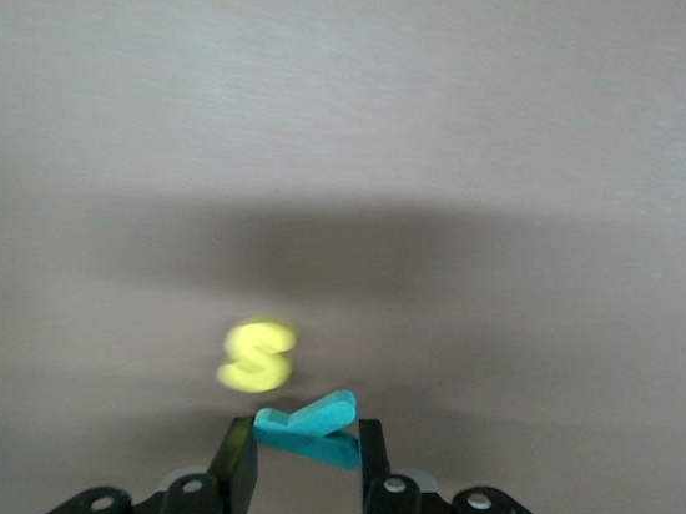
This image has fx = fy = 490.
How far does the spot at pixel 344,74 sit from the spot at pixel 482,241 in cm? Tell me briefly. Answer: approx 7.0 centimetres
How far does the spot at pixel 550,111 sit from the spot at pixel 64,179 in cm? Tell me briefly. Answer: approx 15.7 centimetres
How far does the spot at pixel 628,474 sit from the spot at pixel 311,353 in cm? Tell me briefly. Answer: approx 12.9 centimetres
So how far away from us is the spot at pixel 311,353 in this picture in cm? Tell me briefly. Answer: Approximately 16.7 centimetres.
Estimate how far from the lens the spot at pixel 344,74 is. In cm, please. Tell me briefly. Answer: Estimated at 15.0 centimetres.
